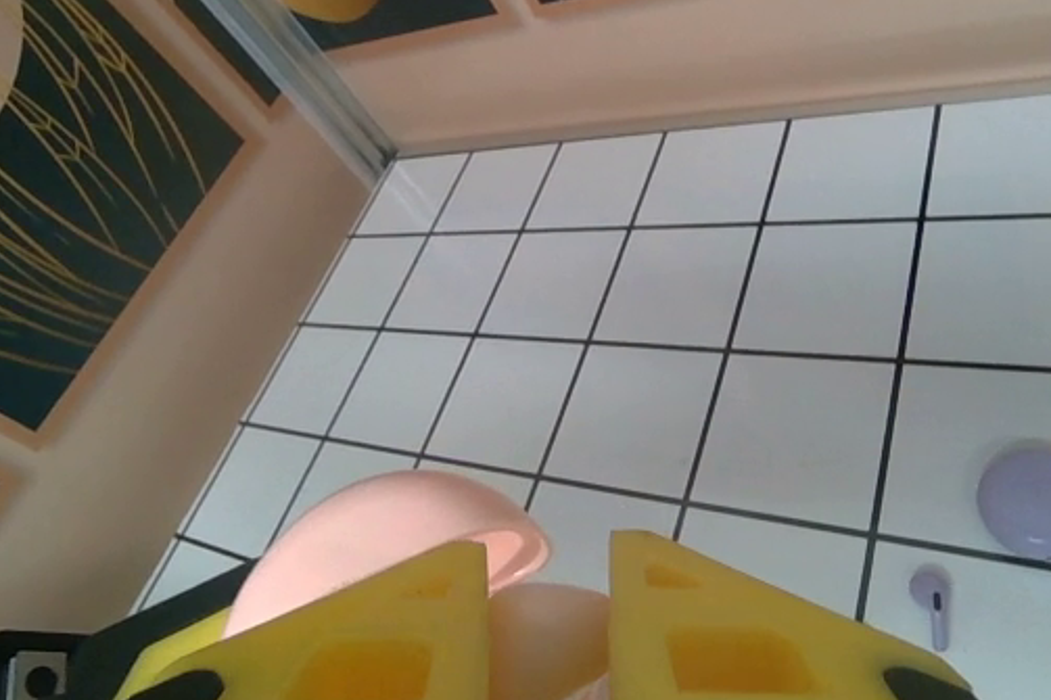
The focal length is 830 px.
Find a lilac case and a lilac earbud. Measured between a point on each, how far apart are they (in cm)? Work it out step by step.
Lilac case: pixel (1043, 500), depth ≈ 35.9 cm
Lilac earbud: pixel (930, 602), depth ≈ 37.0 cm
Difference in the image plane ≈ 6.6 cm
Depth difference = 37.0 - 35.9 = 1.1 cm
Total distance = sqrt(difference in the image plane^2 + depth difference^2) = sqrt(6.6^2 + 1.1^2) = 6.7 cm
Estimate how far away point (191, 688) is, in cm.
6.2
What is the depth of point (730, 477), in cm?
45.6
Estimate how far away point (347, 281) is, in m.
0.745
